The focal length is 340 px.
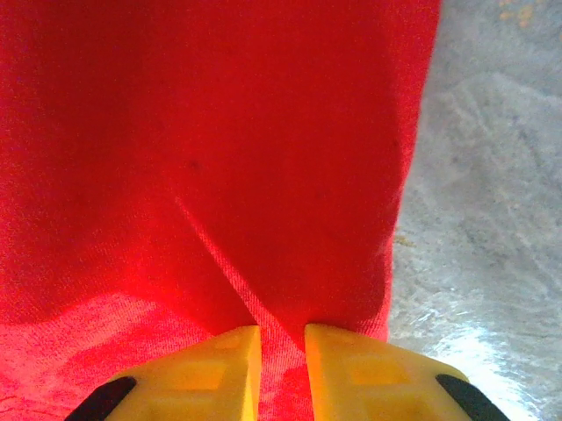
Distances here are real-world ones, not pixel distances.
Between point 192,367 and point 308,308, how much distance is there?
0.03 m

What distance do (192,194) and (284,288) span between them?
0.03 metres

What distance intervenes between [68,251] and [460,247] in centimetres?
8.5

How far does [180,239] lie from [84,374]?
61 mm

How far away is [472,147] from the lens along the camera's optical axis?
6.0 cm

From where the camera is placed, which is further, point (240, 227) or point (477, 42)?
point (240, 227)

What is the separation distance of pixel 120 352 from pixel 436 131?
0.10 metres

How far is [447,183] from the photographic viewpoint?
0.211 ft

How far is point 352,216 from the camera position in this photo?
0.07 meters

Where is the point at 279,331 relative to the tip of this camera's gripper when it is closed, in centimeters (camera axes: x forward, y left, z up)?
(-0.6, 0.2, 0.4)

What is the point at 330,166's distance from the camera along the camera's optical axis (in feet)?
0.21

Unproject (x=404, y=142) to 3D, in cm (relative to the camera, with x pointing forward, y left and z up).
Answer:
(6.1, -2.2, 1.2)

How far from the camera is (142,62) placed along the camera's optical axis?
5.9 centimetres

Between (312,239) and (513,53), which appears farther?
(312,239)

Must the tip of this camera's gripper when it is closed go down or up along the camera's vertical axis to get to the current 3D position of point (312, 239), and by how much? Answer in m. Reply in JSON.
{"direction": "up", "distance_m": 0.029}

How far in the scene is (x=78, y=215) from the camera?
7.2 cm

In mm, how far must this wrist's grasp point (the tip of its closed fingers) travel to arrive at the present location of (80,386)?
66

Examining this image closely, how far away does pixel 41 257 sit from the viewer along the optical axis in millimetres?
77

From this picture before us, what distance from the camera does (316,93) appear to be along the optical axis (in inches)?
2.32

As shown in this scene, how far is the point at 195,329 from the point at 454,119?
0.08m

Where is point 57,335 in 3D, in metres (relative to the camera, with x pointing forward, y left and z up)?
(0.088, 0.059, -0.033)

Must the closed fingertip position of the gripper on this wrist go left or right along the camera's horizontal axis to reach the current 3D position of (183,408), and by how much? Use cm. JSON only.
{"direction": "left", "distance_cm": 1.8}

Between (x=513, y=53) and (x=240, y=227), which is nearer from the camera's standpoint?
(x=513, y=53)

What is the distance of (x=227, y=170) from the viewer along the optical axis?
66 millimetres

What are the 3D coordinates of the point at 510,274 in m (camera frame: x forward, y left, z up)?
(0.073, -0.049, -0.014)
